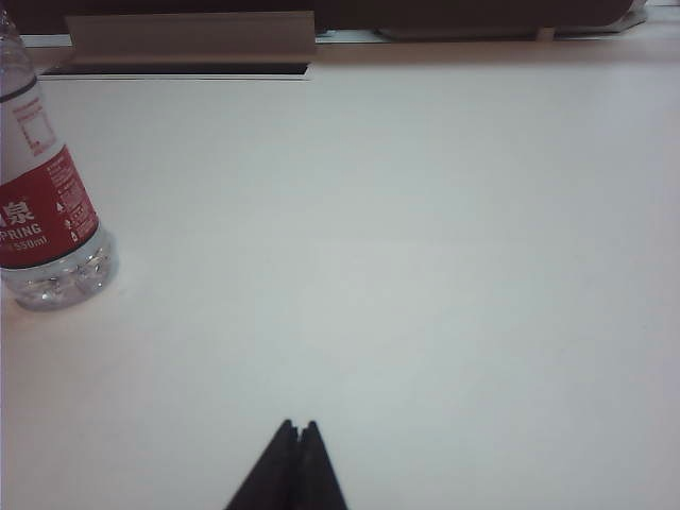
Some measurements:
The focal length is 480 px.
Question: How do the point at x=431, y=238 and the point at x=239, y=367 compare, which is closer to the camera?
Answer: point at x=239, y=367

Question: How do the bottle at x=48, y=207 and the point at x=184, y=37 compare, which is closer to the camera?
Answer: bottle at x=48, y=207

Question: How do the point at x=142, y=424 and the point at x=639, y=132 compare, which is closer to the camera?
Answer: point at x=142, y=424

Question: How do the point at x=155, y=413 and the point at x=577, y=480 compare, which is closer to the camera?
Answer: point at x=577, y=480

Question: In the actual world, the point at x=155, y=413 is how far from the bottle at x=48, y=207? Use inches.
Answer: 5.0

